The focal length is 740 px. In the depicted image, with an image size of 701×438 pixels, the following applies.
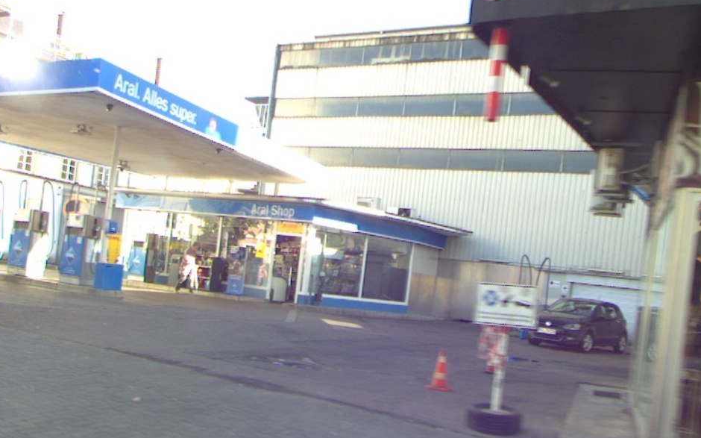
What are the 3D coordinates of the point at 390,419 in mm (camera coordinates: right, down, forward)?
(410, 1963, 7352)

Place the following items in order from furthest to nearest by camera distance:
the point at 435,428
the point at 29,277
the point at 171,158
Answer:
1. the point at 171,158
2. the point at 29,277
3. the point at 435,428

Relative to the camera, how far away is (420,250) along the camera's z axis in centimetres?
2751

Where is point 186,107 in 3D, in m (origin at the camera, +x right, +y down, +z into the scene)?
(-3.74, -2.44, 17.03)

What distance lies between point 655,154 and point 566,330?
1021 cm

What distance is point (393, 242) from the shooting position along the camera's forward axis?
26.2 meters

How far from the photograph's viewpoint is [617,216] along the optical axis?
1095 centimetres

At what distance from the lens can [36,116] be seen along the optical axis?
1758 centimetres

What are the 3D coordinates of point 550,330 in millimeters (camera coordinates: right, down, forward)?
(5347, 2863, 19488)

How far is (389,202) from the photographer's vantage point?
99.7 ft

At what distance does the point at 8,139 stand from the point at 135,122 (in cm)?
752

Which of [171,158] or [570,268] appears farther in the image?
[570,268]

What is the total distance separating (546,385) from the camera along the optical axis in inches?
447

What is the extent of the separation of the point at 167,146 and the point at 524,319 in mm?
14430

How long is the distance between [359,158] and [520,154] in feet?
23.4

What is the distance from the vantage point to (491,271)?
27.9 m

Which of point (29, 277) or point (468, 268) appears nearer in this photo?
point (29, 277)

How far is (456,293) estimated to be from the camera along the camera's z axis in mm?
28575

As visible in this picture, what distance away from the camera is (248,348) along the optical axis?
11882mm

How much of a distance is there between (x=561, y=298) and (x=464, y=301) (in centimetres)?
370

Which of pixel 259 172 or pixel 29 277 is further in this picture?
pixel 259 172

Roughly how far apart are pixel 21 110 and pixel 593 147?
13.0 m

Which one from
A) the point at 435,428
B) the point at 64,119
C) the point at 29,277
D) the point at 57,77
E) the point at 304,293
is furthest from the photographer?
the point at 304,293
